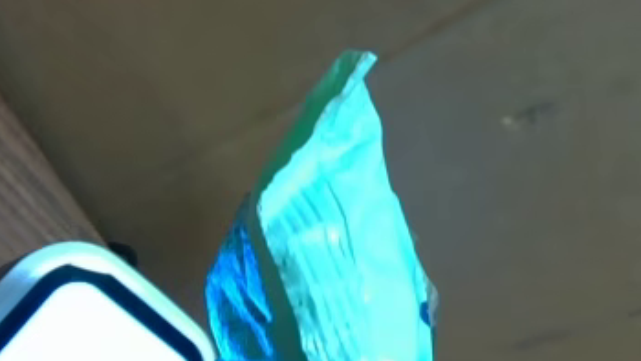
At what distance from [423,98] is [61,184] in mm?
195

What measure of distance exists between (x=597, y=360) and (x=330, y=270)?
0.715 feet

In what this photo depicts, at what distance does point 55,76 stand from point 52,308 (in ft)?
0.494

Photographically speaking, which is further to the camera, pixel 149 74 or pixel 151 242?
pixel 151 242

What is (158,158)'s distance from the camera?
0.300 m

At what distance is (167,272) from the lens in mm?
323

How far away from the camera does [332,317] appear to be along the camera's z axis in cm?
7.0

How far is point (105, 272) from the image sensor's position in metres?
0.206

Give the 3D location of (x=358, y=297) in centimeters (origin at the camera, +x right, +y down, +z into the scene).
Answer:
(0.5, 1.4, 7.2)

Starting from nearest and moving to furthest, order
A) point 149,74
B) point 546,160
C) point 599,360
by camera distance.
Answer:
point 546,160, point 599,360, point 149,74

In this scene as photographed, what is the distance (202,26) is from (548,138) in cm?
15.3

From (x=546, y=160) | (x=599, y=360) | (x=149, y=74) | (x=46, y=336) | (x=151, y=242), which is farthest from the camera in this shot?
(x=151, y=242)

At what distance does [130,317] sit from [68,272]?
2.6 cm

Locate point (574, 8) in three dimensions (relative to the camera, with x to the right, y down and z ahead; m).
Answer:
(0.089, -0.060, 0.199)

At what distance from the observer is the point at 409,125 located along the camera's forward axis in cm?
24.1

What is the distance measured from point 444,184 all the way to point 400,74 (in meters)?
0.049

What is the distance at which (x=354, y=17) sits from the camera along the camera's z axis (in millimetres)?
235

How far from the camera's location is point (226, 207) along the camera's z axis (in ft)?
0.967

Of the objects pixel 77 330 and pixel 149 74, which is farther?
pixel 149 74

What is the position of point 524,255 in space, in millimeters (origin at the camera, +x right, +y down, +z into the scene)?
(86, 31, 239)

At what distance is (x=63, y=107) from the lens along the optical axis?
312 mm

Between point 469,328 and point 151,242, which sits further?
point 151,242

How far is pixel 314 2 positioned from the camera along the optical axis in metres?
0.240
